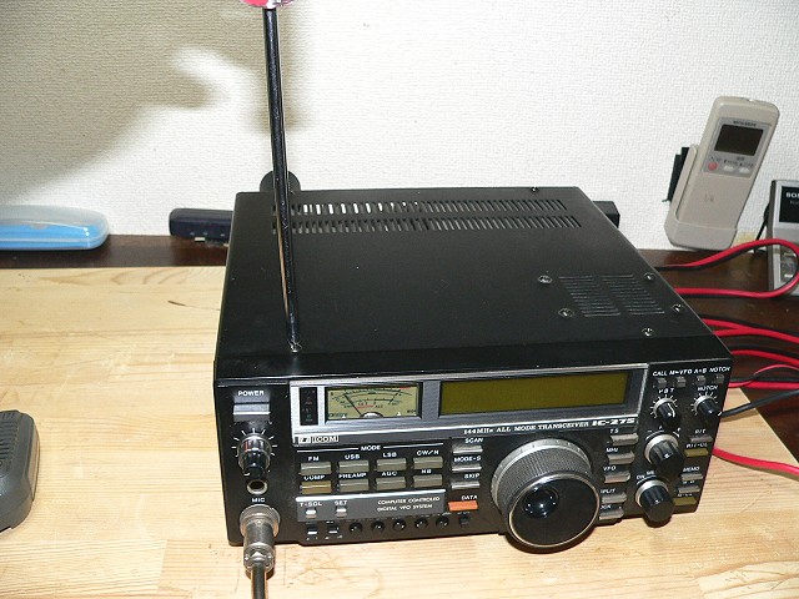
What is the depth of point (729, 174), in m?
0.742
